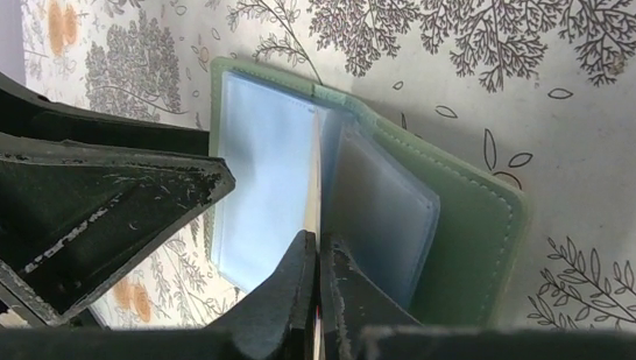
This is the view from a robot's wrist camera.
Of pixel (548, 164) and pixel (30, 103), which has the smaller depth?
Pixel (548, 164)
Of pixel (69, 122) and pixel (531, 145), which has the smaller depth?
Pixel (531, 145)
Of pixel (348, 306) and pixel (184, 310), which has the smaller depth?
Pixel (348, 306)
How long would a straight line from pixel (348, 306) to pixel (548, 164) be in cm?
6.9 cm
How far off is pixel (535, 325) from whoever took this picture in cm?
13.4 cm
